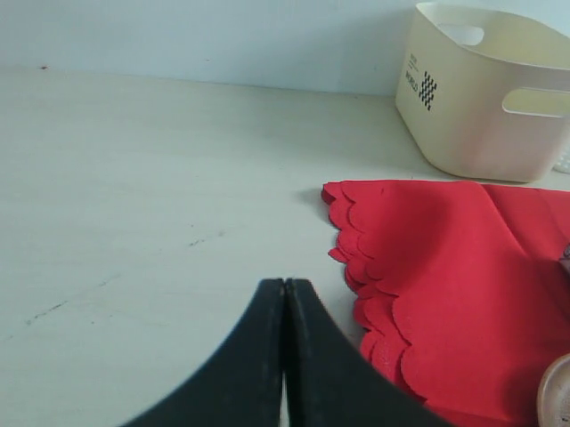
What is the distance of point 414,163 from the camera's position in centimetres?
52.9

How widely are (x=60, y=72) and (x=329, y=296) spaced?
20.33 inches

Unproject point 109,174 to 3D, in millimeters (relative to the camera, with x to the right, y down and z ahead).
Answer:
(-175, -19, 442)

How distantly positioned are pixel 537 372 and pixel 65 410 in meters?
0.30

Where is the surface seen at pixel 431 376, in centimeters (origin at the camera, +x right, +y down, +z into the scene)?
(9.7, 12.0, 28.9)

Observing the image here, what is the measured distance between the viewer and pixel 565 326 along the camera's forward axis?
0.33 meters

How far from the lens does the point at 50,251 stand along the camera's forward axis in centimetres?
35.1

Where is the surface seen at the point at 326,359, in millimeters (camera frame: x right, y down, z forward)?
(8, 29, 78)

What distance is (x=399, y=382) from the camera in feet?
0.93

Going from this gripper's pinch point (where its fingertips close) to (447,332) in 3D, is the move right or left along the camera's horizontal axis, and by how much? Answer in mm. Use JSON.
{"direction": "right", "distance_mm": 116}

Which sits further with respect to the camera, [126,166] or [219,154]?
[219,154]

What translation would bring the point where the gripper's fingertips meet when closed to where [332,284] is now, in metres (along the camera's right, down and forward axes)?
(0.038, 0.041, 0.235)

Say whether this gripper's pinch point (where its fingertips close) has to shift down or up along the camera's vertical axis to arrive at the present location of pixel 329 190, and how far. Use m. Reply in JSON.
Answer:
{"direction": "up", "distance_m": 0.035}

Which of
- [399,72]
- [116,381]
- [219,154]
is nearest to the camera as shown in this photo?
[116,381]

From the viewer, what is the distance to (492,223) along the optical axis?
1.370ft

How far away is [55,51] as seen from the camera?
614 millimetres

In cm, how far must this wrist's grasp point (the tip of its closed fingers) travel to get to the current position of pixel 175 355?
19.9

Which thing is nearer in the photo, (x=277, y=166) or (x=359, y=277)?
(x=359, y=277)

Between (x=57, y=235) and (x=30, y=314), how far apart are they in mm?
81

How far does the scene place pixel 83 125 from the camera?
1.688 ft

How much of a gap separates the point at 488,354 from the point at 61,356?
0.931 ft

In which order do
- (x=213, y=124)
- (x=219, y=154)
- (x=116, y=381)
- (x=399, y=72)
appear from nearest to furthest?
(x=116, y=381) → (x=219, y=154) → (x=213, y=124) → (x=399, y=72)

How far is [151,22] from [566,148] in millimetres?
552

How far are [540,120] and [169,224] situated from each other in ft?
1.24

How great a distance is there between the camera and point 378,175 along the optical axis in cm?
49.6

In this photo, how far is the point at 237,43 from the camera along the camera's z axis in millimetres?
622

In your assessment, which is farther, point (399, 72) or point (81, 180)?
point (399, 72)
